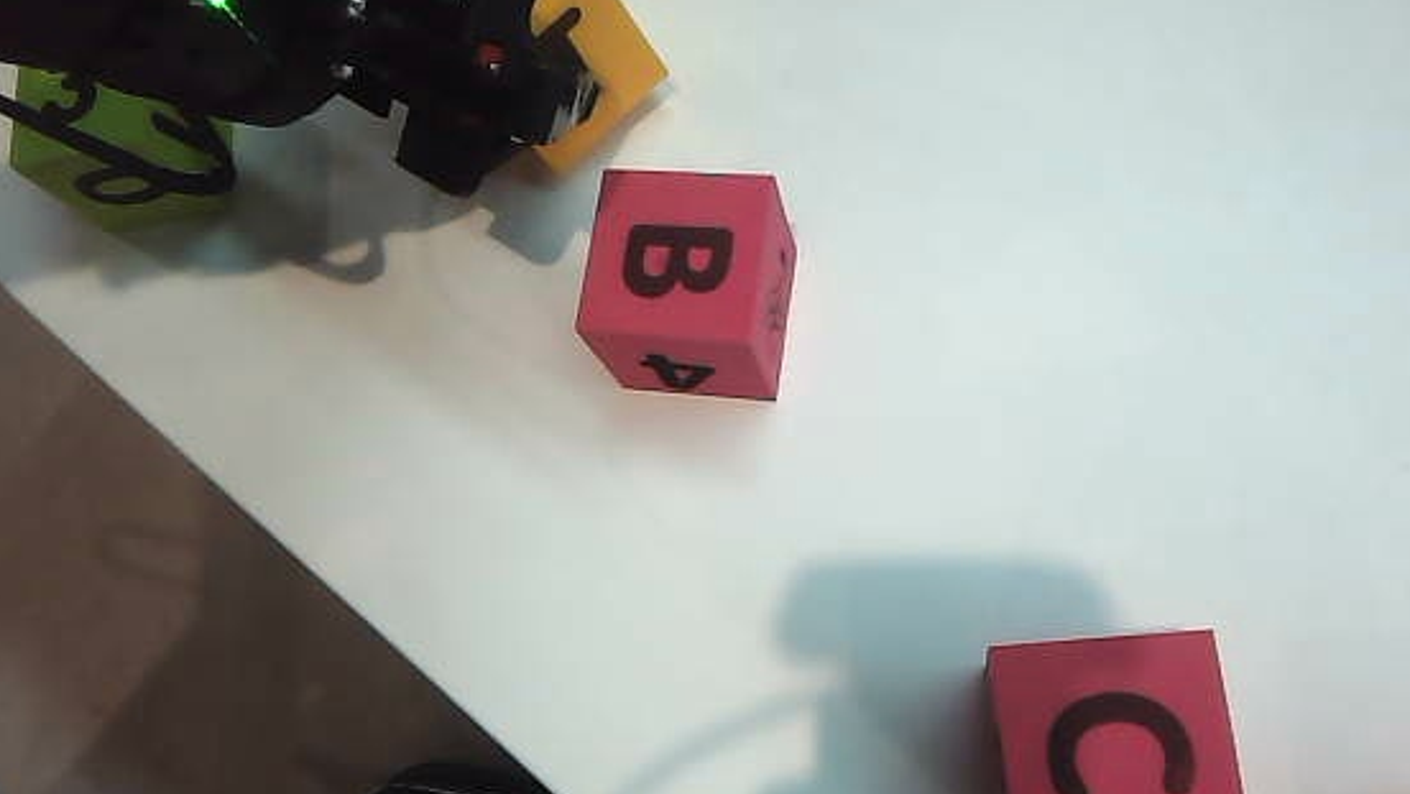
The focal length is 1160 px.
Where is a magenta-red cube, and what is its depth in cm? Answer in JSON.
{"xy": [688, 279], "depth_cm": 32.1}
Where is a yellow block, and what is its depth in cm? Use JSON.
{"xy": [609, 42], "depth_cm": 36.5}
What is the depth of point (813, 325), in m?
0.364
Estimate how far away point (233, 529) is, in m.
1.229
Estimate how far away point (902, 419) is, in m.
0.350
